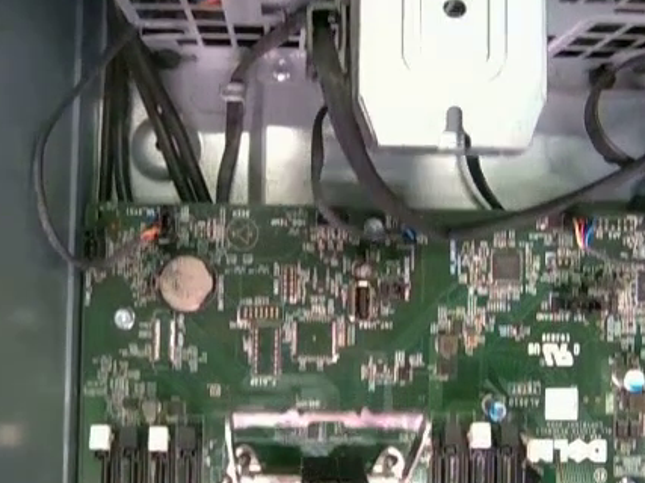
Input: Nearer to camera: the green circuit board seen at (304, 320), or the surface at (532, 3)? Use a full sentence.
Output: Between the green circuit board seen at (304, 320) and the surface at (532, 3), the lens is nearest to the surface at (532, 3).
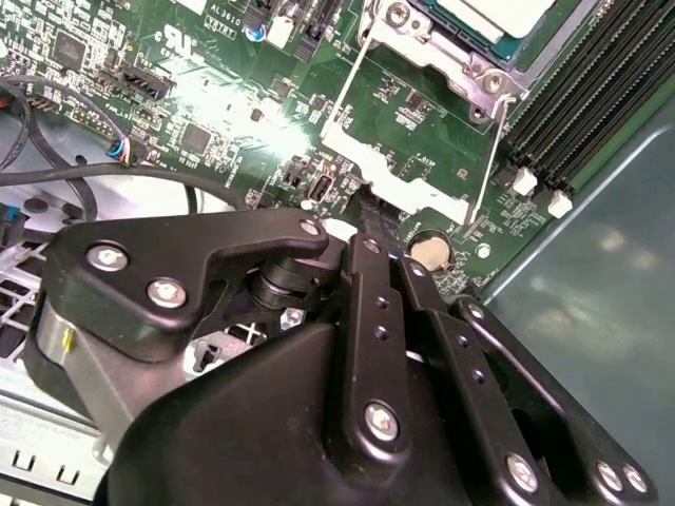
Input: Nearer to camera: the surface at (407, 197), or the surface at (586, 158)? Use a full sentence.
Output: Between the surface at (407, 197) and the surface at (586, 158), the lens is nearest to the surface at (407, 197).
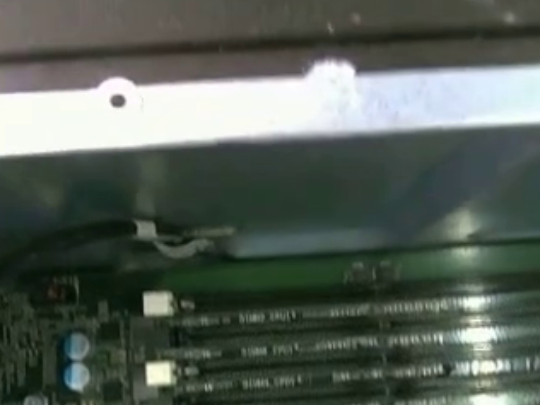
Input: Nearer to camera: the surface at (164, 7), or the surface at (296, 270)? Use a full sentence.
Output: Between the surface at (164, 7) and the surface at (296, 270), the lens is nearest to the surface at (164, 7).
